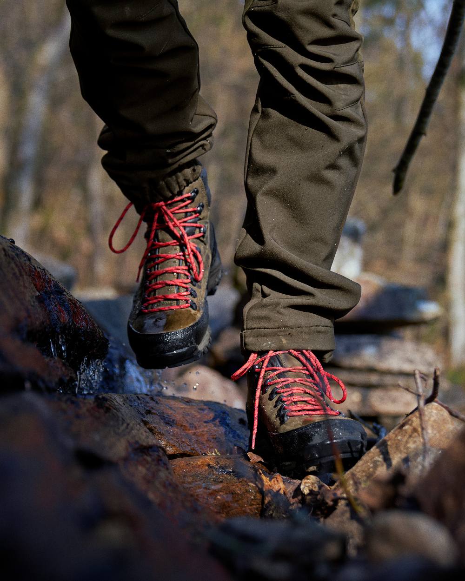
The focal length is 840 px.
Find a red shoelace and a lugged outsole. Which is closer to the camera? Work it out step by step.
Red shoelace: pixel (158, 258), depth ≈ 124.9 cm
Lugged outsole: pixel (316, 445), depth ≈ 98.8 cm
Depths: 98.8 < 124.9
Closer: lugged outsole
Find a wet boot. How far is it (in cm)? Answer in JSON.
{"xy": [175, 279], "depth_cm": 123.4}
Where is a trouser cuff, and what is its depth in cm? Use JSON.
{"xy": [292, 340], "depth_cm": 108.5}
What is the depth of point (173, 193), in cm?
126.5
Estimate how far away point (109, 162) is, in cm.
126.3
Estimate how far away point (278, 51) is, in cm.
108.8
